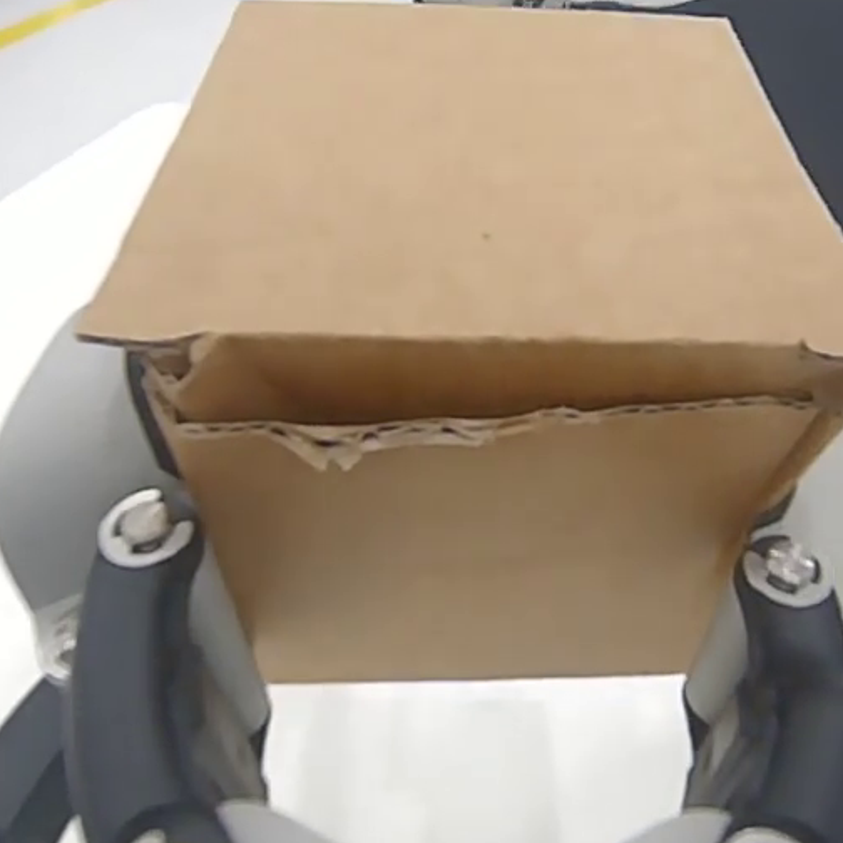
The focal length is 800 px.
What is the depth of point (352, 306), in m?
0.08
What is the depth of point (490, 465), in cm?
9.0
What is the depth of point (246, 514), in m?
0.09
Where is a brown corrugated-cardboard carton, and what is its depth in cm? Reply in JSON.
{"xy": [487, 310], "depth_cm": 8.1}
